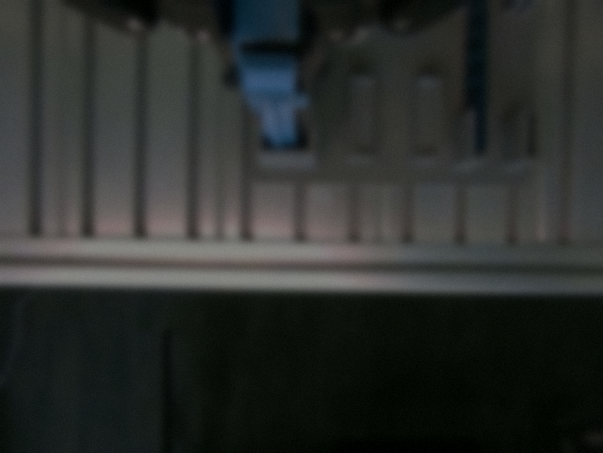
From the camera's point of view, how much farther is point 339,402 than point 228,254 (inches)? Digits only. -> 32.3
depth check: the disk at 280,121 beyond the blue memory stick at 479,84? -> No.
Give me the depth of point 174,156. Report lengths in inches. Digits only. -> 10.9
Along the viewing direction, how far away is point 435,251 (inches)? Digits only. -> 10.9
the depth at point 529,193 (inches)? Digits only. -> 10.8
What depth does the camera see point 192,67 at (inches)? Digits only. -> 10.9
